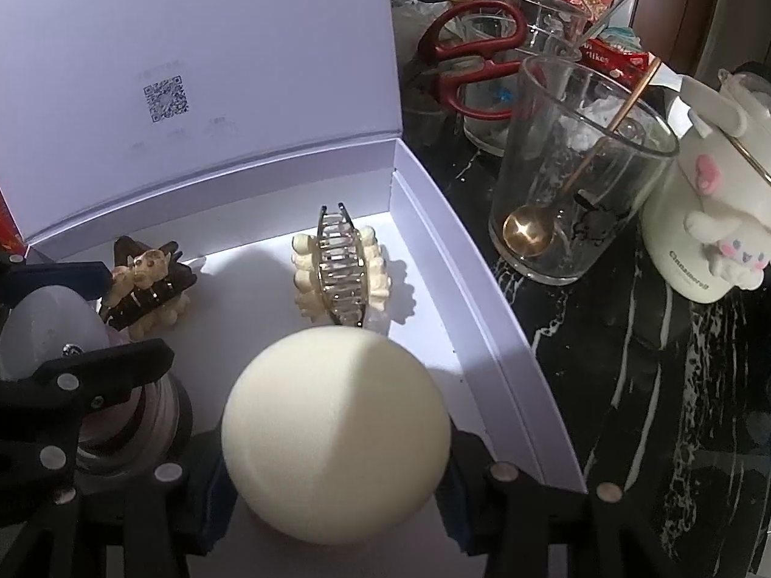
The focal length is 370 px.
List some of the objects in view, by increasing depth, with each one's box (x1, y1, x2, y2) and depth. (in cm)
clear drinking glass: [489, 55, 678, 285]; 13.0 cm
gold spoon: [502, 57, 662, 258]; 18.0 cm
clear drinking glass: [463, 15, 581, 156]; 19.1 cm
clear drinking glass: [401, 88, 451, 150]; 22.0 cm

